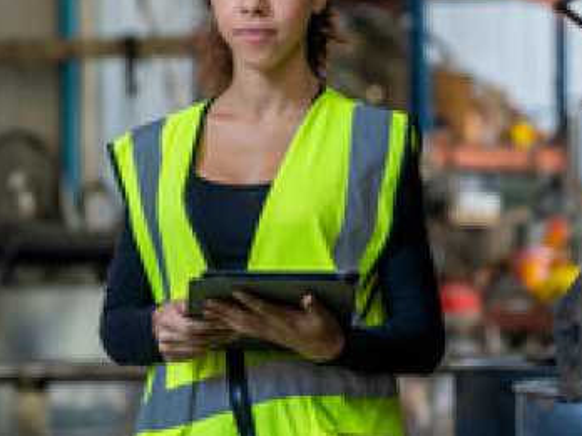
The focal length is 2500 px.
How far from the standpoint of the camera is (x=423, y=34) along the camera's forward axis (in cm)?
1499

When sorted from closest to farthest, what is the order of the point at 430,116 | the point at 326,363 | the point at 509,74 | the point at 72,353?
the point at 326,363 → the point at 72,353 → the point at 430,116 → the point at 509,74

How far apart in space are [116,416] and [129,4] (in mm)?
4483

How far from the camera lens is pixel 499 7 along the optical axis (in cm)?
2450

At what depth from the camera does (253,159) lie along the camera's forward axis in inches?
116

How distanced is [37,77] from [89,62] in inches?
12.6

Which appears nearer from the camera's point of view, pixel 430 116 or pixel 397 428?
pixel 397 428

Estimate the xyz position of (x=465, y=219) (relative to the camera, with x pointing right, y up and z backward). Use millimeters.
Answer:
(1168, -11, -16725)

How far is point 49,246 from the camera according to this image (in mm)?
12487

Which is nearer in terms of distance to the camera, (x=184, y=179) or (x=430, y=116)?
(x=184, y=179)

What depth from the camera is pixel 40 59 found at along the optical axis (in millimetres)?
14505

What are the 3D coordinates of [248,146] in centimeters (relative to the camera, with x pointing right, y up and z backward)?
(-5, 8, -295)

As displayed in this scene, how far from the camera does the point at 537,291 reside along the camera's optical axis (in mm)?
15664

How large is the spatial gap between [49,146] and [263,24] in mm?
11926

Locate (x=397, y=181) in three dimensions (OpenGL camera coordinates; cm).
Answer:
(12, 4, -291)

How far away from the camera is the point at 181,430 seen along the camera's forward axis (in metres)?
2.86

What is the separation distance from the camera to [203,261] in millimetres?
2890

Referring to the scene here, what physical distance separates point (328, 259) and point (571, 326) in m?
0.81

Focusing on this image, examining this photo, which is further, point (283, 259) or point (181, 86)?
point (181, 86)

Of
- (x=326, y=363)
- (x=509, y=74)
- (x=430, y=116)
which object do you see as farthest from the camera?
(x=509, y=74)

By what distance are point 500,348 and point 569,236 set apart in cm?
233

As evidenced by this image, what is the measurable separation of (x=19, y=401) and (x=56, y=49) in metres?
7.08

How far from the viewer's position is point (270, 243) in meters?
2.86
